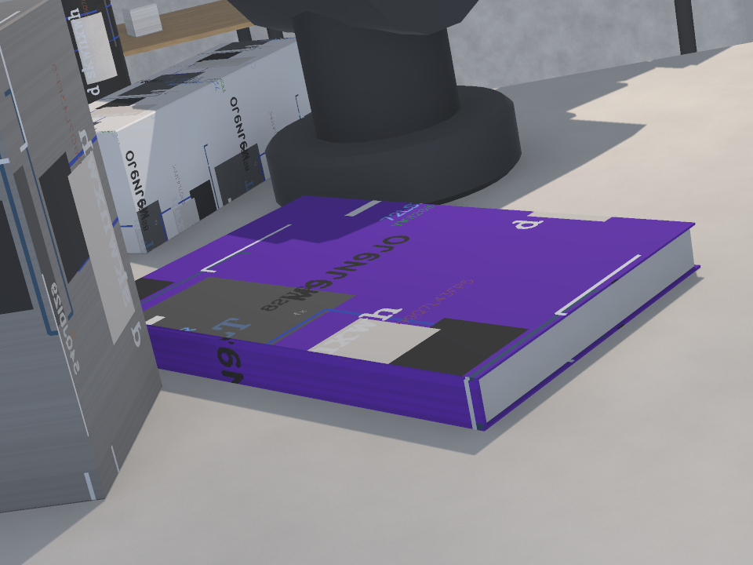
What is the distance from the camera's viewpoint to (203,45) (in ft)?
14.19

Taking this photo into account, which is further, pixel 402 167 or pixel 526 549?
pixel 402 167

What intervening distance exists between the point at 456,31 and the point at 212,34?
6.797ft

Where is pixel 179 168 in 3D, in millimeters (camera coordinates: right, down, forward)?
(-109, -63, 822)

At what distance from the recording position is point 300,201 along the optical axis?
768 millimetres

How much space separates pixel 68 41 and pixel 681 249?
0.867 ft

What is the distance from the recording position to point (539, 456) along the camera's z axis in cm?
50.1

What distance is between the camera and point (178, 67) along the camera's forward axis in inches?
35.87

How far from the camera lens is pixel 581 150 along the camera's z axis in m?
0.83

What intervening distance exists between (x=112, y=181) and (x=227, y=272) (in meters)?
0.14

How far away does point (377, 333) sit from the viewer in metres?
0.58

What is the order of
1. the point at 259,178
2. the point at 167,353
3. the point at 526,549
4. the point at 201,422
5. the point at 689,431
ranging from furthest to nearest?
the point at 259,178
the point at 167,353
the point at 201,422
the point at 689,431
the point at 526,549

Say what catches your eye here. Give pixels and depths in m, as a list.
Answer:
- box [196,135]: 0.834 m

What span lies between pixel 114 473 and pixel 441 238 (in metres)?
0.20

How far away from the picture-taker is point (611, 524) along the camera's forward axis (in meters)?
0.45

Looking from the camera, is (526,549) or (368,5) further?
(368,5)

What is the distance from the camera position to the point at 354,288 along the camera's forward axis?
62.9 centimetres

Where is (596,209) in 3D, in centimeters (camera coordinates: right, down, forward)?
(10.8, -3.6, 73.0)
